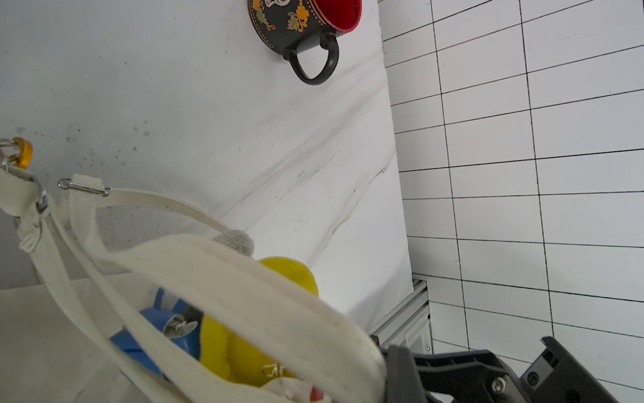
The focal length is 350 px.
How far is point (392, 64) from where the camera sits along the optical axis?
715mm

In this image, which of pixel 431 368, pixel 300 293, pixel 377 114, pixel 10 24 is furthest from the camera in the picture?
pixel 377 114

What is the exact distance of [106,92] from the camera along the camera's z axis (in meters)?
0.343

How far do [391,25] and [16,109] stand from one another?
622 millimetres

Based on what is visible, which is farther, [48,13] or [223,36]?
[223,36]

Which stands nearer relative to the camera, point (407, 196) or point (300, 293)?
point (300, 293)

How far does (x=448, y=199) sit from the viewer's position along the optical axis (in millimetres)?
679

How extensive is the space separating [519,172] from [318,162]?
357mm

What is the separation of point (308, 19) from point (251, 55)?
0.315ft

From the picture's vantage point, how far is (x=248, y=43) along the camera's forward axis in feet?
1.473

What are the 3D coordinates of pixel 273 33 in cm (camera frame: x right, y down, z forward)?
(-5.9, -20.0, 43.7)

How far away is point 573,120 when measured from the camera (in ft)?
1.665

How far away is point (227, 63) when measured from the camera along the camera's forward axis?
0.429 metres

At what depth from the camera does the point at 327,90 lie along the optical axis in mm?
558

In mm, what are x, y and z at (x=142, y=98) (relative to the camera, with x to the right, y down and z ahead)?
(-175, -98, 364)

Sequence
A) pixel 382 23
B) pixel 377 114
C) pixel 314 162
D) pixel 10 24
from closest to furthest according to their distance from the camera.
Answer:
pixel 10 24, pixel 314 162, pixel 377 114, pixel 382 23

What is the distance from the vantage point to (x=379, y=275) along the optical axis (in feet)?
2.147

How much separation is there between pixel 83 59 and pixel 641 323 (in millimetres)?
783

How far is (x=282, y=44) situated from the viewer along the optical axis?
17.58 inches

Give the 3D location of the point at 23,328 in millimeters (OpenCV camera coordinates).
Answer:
(-218, 86, 296)

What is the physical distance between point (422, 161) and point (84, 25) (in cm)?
57.2

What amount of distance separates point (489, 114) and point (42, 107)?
2.005 feet

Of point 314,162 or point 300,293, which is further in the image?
point 314,162
